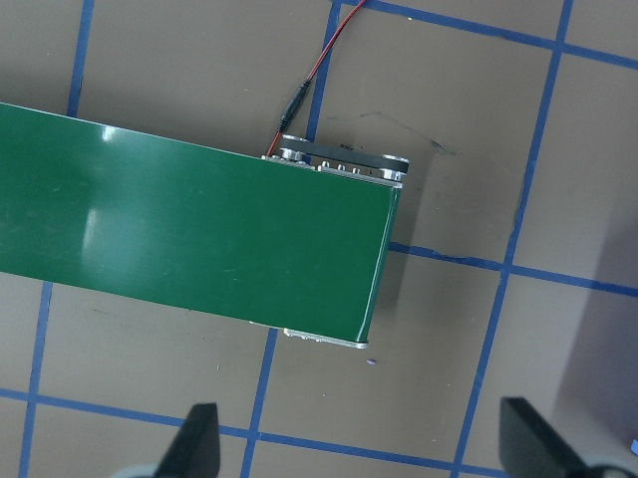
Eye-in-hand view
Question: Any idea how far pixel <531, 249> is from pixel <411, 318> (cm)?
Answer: Looks like 15.3 cm.

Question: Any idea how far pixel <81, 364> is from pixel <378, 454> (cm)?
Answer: Looks like 34.8 cm.

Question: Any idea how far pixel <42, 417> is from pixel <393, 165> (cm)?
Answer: Looks like 46.8 cm.

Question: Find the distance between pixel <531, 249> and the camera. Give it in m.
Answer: Pixel <531, 249> sits about 0.508 m away.

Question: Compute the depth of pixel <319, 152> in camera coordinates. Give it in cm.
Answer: I'd say 43.1 cm.

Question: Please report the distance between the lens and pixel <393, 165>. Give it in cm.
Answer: Pixel <393, 165> sits about 42.2 cm away.

